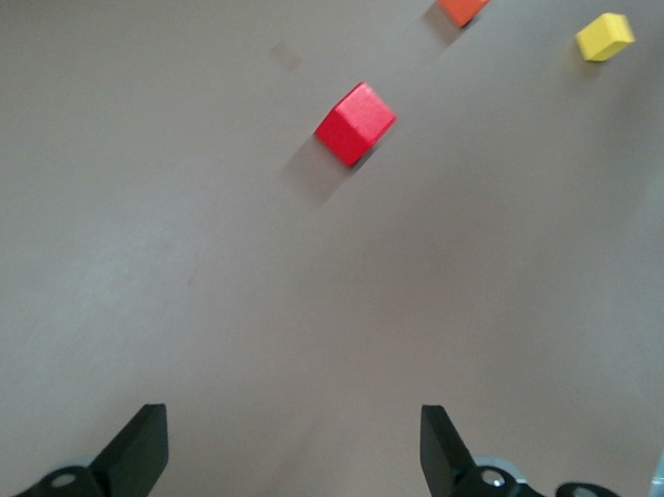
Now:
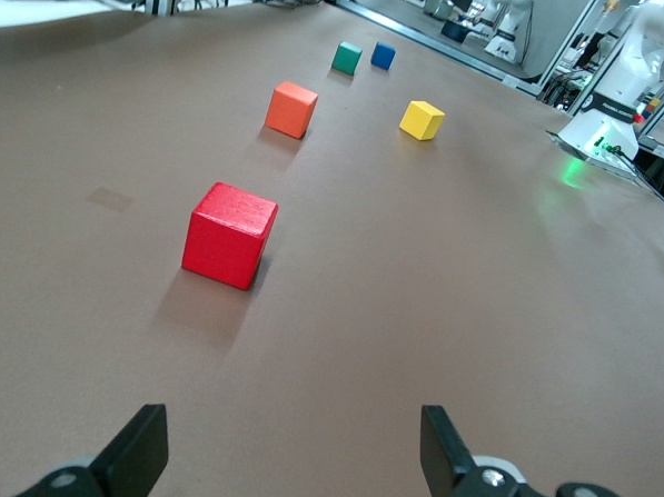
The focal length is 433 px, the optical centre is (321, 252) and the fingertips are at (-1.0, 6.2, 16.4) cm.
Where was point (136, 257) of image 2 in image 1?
[287, 115]
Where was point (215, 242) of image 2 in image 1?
[341, 131]
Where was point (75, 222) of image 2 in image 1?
[257, 71]
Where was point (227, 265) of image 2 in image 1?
[343, 147]
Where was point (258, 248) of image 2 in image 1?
[366, 148]
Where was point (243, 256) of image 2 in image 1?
[354, 148]
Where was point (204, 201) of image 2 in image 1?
[345, 97]
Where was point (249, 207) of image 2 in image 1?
[374, 114]
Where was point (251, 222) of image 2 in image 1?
[370, 128]
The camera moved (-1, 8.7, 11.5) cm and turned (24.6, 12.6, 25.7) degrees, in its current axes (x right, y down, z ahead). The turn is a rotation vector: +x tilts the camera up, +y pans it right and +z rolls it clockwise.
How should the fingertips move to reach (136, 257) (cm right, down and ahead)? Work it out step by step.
Same point in image 1: (287, 115)
Lens distortion: small
Without the rotation = (287, 115) rotated by (-24.6, -12.6, -25.7) degrees = (176, 349)
Shift in y = 349 - 257 = 92 px
Pixels from centre = 349 - 252 = 97 px
Depth = (focal length * move down - pixels from centre * move ahead) / shift = (433 * 8.7 - 97 * 11.5) / 92 = (3767.1 - 1115.5) / 92 = 2651.6 / 92 = 28.8 cm
Right of the camera = (x - centre x) * depth / focal length = (136 - 321) * 28.8 / 433 = -12.3 cm
Down from the camera = (y - centre y) * depth / focal length = (257 - 252) * 28.8 / 433 = 0.3 cm
Offset = (right, down, depth) - fingertips = (-12.3, 0.3, 28.8) - (-1.0, 6.2, 16.4) = (-11.3, -5.9, 12.4) cm
Between the fingers? no
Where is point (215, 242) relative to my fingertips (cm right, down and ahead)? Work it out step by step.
Same point in image 1: (341, 131)
Lens distortion: small
Without the rotation = (341, 131) rotated by (-24.6, -12.6, -25.7) degrees = (234, 339)
Shift in y = 339 - 242 = 97 px
Pixels from centre = 339 - 252 = 87 px
Depth = (focal length * move down - pixels from centre * move ahead) / shift = (433 * 8.7 - 87 * 11.5) / 97 = (3767.1 - 1000.5) / 97 = 2766.6 / 97 = 28.5 cm
Right of the camera = (x - centre x) * depth / focal length = (215 - 321) * 28.5 / 433 = -7.0 cm
Down from the camera = (y - centre y) * depth / focal length = (242 - 252) * 28.5 / 433 = -0.7 cm
Offset = (right, down, depth) - fingertips = (-7.0, -0.7, 28.5) - (-1.0, 6.2, 16.4) = (-6.0, -6.9, 12.1) cm
Between the fingers? no
